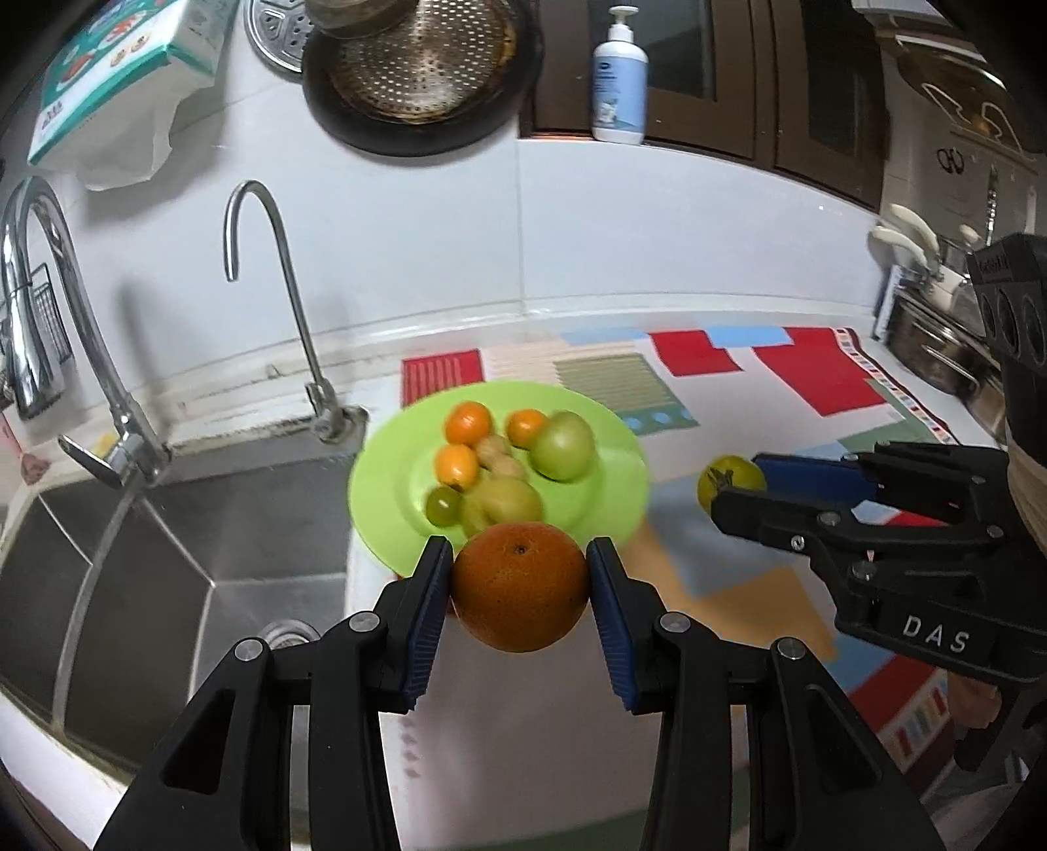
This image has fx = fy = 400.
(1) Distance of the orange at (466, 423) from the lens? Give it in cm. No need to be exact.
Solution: 30 centimetres
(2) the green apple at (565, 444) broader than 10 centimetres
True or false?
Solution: false
